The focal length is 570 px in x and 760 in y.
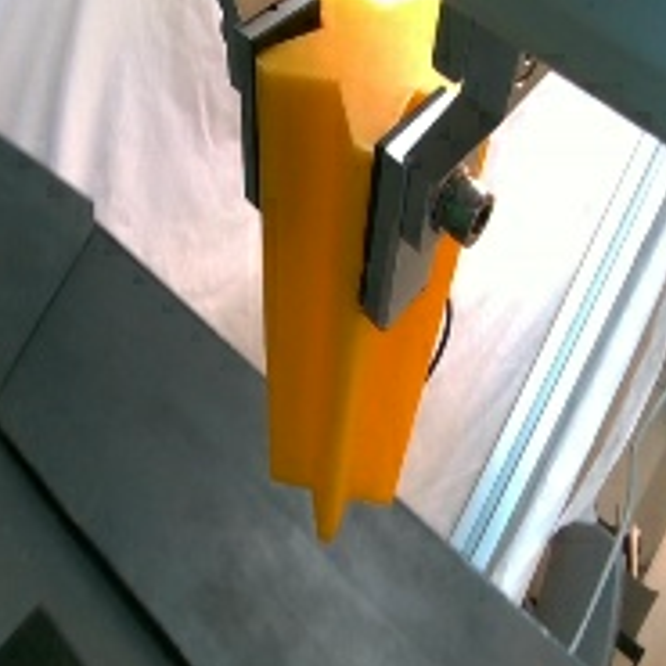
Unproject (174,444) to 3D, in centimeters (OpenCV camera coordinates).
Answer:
(-13.8, 7.3, 48.1)

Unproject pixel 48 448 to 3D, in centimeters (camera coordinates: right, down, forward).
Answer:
(-23.9, 7.3, 45.7)

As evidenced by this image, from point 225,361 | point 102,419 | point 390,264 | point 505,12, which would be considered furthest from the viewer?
point 225,361

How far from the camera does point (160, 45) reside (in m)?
0.795

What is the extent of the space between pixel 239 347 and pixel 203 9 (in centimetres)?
38.8

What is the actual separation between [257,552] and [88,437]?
0.165m

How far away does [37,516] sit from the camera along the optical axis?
0.416m

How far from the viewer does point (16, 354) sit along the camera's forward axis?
0.497 metres

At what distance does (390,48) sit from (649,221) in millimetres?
492

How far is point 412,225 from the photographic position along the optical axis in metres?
0.116

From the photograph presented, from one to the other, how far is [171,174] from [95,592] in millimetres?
477

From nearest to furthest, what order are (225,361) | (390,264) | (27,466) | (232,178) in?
(390,264), (27,466), (225,361), (232,178)

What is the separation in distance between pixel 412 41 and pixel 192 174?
25.73 inches

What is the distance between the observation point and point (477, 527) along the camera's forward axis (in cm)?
53.9

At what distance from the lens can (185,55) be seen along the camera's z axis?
2.570 feet

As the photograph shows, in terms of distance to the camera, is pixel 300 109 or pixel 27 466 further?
pixel 27 466

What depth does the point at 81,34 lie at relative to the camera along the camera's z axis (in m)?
0.813

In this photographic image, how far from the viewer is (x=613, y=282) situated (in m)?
0.544

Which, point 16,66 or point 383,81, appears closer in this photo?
point 383,81

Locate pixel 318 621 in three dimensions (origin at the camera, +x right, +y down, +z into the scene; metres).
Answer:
(-0.011, 0.162, 0.420)

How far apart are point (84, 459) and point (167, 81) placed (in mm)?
477

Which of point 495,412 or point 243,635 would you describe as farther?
point 495,412

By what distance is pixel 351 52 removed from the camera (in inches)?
5.19
